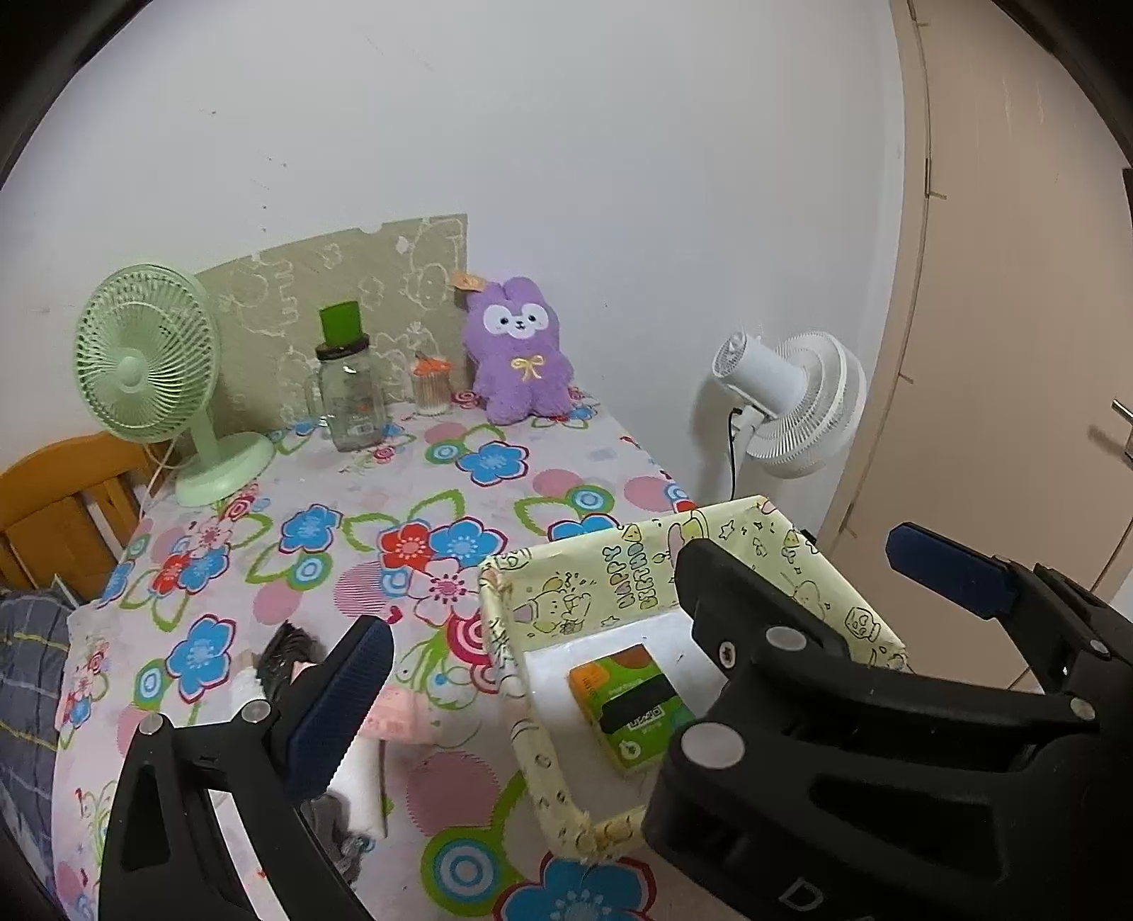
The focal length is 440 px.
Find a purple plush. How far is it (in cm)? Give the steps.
Position in the image: (525, 375)
Endpoints: (474, 359), (559, 342)
Size in the image = sqrt((559 - 474)^2 + (359 - 342)^2) = 87 px
Real size: about 11.9 cm
Depth = focal length * real size / size in the image = 440 * 11.9 / 87 = 60.2 cm
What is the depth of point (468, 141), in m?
0.46
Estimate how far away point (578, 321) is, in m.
0.69
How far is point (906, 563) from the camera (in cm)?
12.3
